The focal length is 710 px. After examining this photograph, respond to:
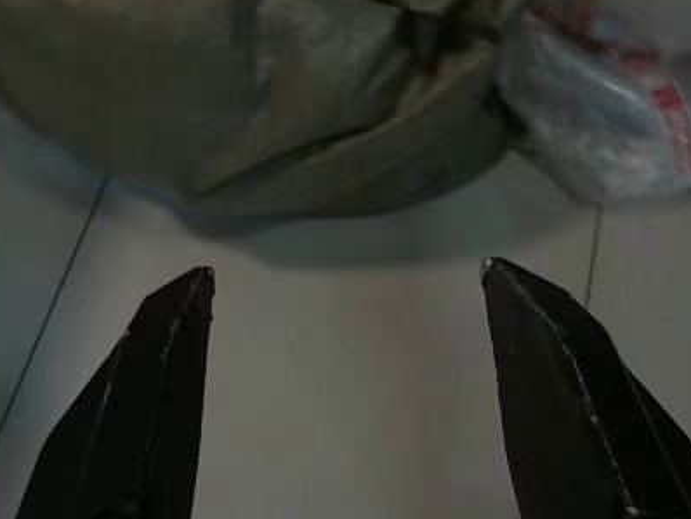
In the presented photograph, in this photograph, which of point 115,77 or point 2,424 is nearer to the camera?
point 115,77

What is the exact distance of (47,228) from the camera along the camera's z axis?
0.866 m

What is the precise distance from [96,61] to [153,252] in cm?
35.8

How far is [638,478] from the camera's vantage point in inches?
3.01

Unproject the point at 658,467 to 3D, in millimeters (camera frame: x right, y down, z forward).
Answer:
(32, 21, 78)

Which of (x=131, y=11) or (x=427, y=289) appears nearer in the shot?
(x=131, y=11)

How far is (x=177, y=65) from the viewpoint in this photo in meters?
0.526

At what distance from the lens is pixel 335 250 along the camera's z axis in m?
0.871

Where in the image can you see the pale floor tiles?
[302, 445]

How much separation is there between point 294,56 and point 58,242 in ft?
1.554

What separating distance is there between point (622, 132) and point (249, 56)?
1.603 feet

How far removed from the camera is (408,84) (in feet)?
1.867

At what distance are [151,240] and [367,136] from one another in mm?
381

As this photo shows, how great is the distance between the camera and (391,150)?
2.066 feet

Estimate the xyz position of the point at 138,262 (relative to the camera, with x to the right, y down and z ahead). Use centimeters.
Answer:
(-24.8, 0.3, 85.7)

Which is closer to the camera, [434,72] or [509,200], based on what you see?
[434,72]

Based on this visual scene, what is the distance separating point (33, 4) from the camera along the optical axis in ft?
1.704

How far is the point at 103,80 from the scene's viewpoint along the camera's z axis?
54.9 centimetres
